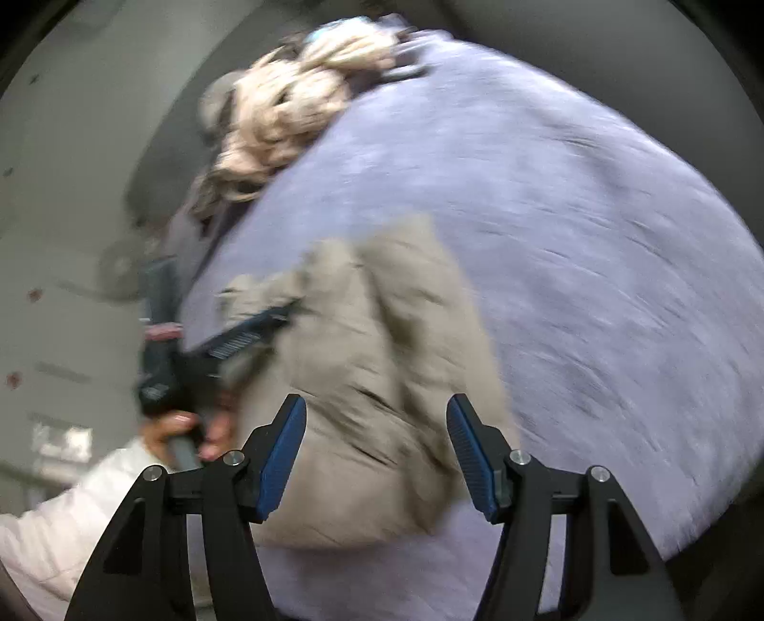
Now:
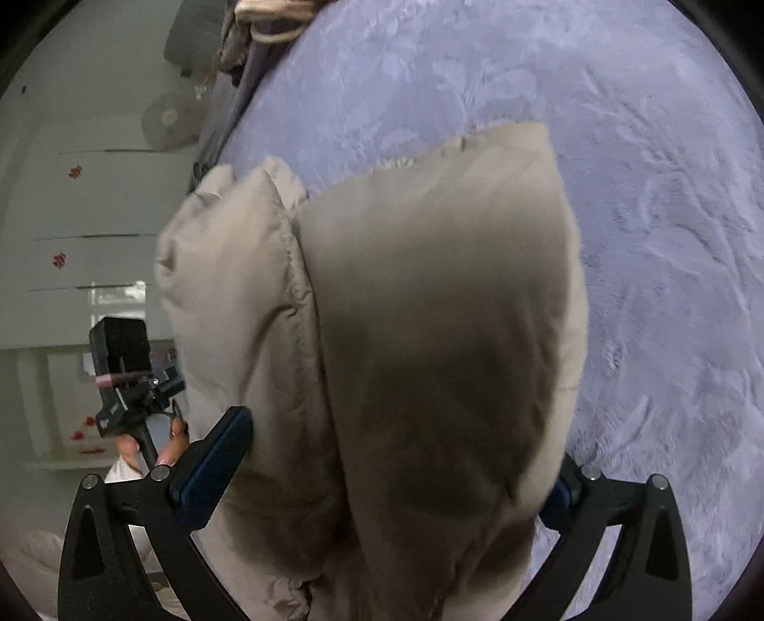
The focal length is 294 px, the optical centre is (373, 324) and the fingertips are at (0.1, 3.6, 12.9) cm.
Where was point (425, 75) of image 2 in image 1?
[365, 219]
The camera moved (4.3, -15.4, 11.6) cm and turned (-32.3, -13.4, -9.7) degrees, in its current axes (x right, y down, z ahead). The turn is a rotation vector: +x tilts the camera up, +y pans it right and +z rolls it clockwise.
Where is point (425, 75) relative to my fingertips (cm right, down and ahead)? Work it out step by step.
Same point in image 1: (365, 219)
Lens distortion: too large to triangulate
Depth by eye ≈ 13.9 cm
Right of the camera ≈ 3.5 cm
Down from the camera ≈ -16.4 cm
From the fingertips = (right, down, depth) - fingertips = (3.5, -16.4, 13.9) - (0.1, 3.6, 12.9) = (3.4, -20.0, 1.0) cm
Would closing now pinch that exact spot? no
